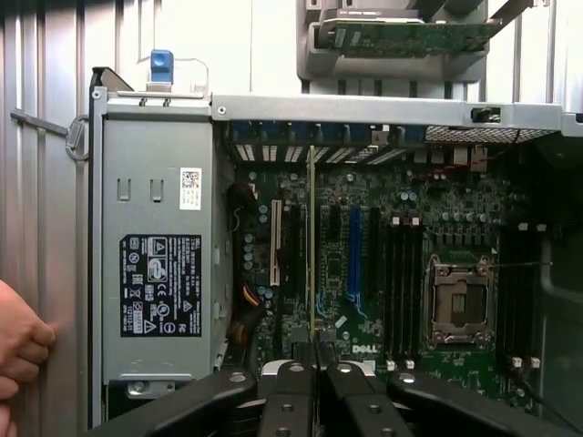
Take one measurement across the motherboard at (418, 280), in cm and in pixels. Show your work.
Real span ≈ 32.0 cm
Endpoints: (241, 274), (536, 285)
Span in pixels = √((536 - 241)² + (285 - 274)²) = 295 px
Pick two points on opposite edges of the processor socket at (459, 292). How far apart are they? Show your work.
Real span ≈ 8.3 cm
Endpoints: (459, 265), (459, 342)
Span in pixels = 342 - 265 = 77 px
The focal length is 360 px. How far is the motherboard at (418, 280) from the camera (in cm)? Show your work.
Distance from the camera = focal length × real span / span in pixels = 360 × 32.0 / 295 = 39.1 cm
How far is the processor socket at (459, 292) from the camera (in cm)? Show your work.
Distance from the camera = focal length × real span / span in pixels = 360 × 8.3 / 77 = 38.8 cm
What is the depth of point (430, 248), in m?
0.381
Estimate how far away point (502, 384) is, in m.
0.390
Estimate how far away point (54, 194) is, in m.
0.375
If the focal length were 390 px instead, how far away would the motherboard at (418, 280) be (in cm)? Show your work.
Distance from the camera = focal length × real span / span in pixels = 390 × 32.0 / 295 = 42.3 cm
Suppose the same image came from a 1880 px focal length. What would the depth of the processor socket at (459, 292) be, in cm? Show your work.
Distance from the camera = focal length × real span / span in pixels = 1880 × 8.3 / 77 = 202.6 cm
